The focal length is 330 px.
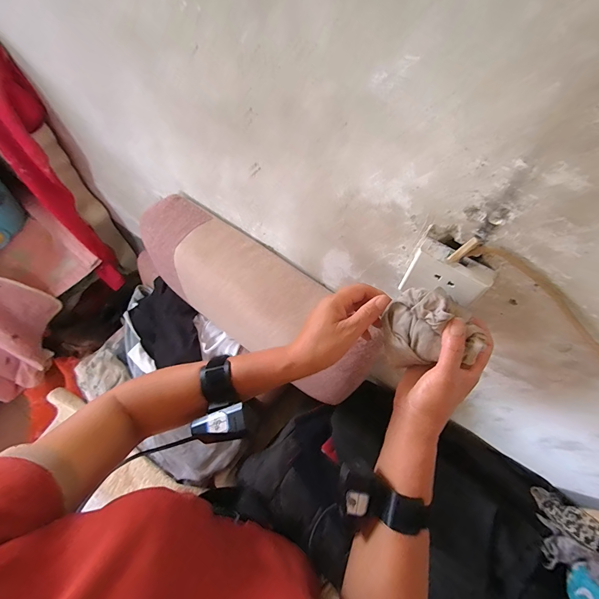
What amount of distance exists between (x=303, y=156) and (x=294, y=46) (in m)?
0.117

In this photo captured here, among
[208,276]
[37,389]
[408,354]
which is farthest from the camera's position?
[37,389]

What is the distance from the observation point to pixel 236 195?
0.589m

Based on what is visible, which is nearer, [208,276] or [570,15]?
[570,15]

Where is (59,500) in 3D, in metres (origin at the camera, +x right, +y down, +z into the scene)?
(-0.190, 0.159, 0.259)

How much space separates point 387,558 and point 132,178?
0.965 meters

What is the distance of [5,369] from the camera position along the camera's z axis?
47.19 inches

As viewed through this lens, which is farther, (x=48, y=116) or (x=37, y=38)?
(x=48, y=116)

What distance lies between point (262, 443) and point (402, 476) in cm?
63.8

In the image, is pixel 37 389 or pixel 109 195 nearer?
pixel 109 195

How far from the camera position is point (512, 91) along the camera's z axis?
251 mm

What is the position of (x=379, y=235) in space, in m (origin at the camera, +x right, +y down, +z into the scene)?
(0.109, -0.086, 0.445)

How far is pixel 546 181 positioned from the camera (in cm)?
27.8

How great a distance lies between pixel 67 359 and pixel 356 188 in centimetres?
143.7

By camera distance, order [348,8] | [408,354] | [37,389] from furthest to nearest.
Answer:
1. [37,389]
2. [408,354]
3. [348,8]

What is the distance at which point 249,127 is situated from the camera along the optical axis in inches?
17.52

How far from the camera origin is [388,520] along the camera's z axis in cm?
33.7

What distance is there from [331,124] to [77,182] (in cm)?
110.9

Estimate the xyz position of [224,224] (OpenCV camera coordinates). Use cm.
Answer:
(-15.2, -15.2, 66.6)

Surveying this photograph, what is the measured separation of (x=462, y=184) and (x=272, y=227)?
0.342 m

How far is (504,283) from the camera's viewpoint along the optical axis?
37.3 centimetres

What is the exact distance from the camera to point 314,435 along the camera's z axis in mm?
788

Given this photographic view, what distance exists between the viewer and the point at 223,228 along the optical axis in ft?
2.155
